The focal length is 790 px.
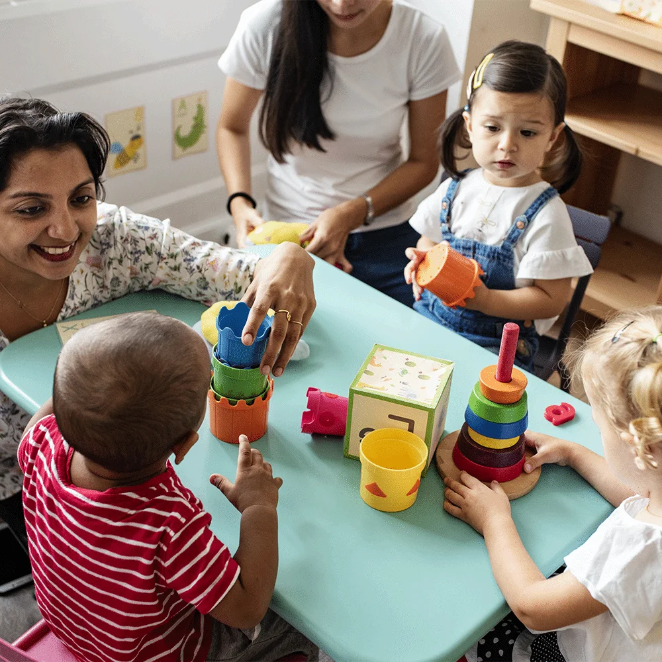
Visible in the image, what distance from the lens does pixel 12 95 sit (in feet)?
7.36

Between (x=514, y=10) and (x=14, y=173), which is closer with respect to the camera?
(x=14, y=173)

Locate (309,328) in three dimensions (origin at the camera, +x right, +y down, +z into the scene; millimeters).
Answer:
(-39, -5, 1449)

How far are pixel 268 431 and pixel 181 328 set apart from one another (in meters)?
0.33

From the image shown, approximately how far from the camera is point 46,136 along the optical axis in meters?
1.31

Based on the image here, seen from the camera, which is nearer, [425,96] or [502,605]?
[502,605]

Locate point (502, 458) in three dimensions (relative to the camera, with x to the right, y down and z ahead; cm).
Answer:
(24, 18, 112)

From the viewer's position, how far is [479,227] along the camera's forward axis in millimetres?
1744

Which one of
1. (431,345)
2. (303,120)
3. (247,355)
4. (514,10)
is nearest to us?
(247,355)

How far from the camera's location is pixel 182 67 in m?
2.67

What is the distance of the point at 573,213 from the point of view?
1.87m

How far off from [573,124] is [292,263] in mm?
1281

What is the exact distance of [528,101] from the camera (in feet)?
5.24

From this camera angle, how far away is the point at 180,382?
0.92 m

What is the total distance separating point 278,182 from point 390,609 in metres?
1.50

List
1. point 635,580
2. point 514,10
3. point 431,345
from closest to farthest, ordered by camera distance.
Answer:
point 635,580 < point 431,345 < point 514,10

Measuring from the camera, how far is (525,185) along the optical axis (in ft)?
5.65

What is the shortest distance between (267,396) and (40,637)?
489 millimetres

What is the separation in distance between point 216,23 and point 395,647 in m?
2.31

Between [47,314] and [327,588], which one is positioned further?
[47,314]

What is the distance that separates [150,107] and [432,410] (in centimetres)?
192

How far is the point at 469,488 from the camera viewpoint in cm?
111

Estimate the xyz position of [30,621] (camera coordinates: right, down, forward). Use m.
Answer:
(-0.64, 0.61, 1.68)
